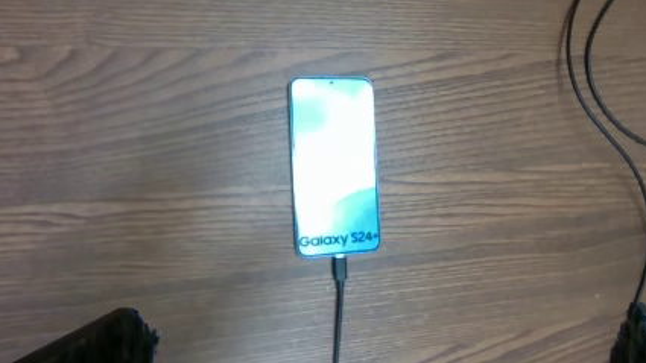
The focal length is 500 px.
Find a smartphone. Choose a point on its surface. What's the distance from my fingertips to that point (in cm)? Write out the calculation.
Where the fingertips would meet: pixel (383, 338), depth ≈ 9.5 cm
Smartphone: pixel (332, 101), depth ≈ 44.6 cm
Ahead = object depth − fingertip depth = 44.6 − 9.5 = 35.1 cm
Right of the fingertips ≈ -5.0 cm
Down from the fingertips ≈ -9.0 cm
Total distance = √(ahead² + right² + down²) = √(35.1² + (-5.0)² + (-9.0)²) = 36.6 cm
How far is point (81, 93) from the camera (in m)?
0.393
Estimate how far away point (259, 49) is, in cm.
43.9
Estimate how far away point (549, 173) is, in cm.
52.0
